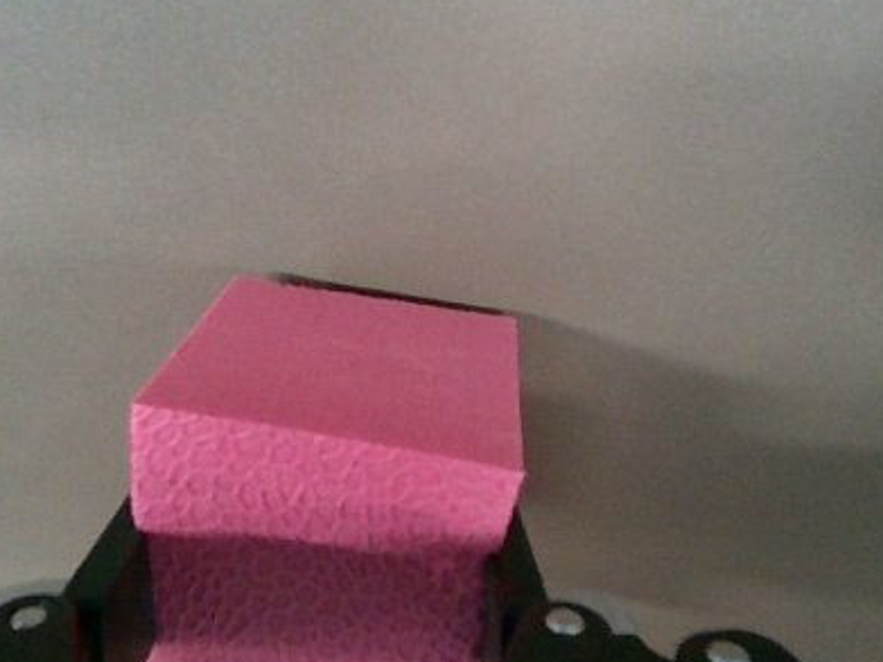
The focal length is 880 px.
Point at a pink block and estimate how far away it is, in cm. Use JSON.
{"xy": [315, 416], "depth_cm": 13.4}
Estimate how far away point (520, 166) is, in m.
0.17
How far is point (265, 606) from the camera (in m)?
0.14
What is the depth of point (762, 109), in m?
0.16
